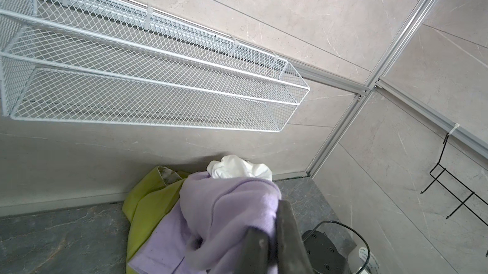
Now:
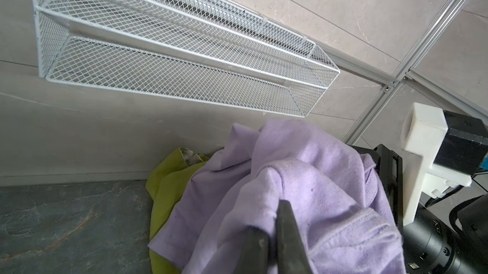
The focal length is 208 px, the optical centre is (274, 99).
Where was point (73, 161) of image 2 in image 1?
[43, 189]
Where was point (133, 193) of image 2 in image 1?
[109, 217]
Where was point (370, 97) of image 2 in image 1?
[345, 105]
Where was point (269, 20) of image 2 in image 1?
[241, 42]
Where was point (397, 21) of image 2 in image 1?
[364, 36]
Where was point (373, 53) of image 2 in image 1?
[345, 65]
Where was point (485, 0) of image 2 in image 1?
[441, 16]
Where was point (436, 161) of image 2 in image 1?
moved
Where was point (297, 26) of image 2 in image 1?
[270, 45]
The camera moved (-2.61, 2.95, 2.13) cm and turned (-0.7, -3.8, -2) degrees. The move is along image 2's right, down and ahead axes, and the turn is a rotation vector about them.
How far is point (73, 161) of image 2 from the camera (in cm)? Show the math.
Same point in image 1: (43, 189)
Lens distortion: small, but non-square pixels can throw off triangulation
Estimated depth ≈ 44.7 cm
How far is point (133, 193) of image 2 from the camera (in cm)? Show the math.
Same point in image 1: (109, 217)
Lens distortion: small, but non-square pixels can throw off triangulation
Estimated depth ≈ 46.1 cm
